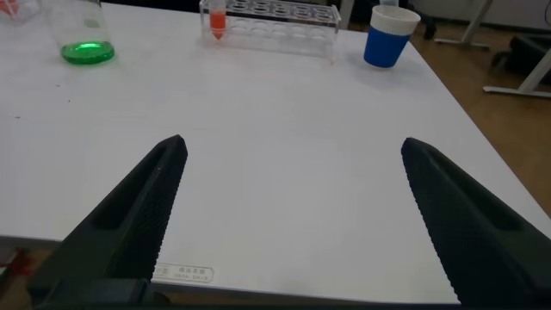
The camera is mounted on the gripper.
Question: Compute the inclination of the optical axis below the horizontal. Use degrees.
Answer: 44°

